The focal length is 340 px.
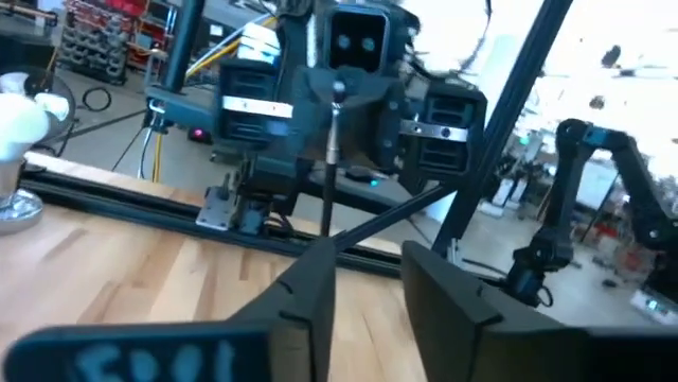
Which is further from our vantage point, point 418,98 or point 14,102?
point 14,102

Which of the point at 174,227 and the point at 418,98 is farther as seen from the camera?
the point at 174,227

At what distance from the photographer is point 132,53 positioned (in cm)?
472.4

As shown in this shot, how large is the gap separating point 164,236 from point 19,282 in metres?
0.18

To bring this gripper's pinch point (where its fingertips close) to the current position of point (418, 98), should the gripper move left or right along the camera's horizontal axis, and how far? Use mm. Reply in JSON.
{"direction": "right", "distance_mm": 43}

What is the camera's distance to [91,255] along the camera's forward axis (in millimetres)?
408

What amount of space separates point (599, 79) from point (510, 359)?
5127mm

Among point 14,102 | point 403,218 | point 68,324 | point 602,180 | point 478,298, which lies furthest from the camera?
point 602,180

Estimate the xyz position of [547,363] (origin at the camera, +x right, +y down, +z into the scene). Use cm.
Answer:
(2.6, 2.2, 4.4)

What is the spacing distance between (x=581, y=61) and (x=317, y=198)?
179.74 inches

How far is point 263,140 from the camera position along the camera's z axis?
0.25 metres

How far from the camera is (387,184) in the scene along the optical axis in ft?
3.60

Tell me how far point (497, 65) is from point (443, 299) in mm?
4023

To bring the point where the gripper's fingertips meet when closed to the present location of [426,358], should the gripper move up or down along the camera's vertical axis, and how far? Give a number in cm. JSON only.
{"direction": "down", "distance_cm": 2.2}

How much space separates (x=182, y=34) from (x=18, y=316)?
2.328 feet

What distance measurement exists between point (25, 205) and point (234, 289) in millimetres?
275

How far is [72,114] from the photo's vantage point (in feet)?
8.09

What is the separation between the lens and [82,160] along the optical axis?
246.9 centimetres

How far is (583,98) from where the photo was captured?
13.484ft

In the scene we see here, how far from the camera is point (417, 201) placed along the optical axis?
59.6 centimetres

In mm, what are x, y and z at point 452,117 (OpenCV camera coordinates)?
(78, -54, 240)

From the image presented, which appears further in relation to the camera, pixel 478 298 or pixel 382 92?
pixel 382 92

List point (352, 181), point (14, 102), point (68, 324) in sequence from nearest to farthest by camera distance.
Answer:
1. point (68, 324)
2. point (14, 102)
3. point (352, 181)

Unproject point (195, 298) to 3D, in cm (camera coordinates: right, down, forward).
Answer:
(-17.3, 12.3, 40.3)

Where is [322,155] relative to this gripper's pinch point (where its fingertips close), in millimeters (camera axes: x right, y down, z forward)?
(-22, -43, 102)

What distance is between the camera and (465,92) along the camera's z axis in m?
0.24

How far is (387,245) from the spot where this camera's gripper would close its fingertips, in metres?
0.65
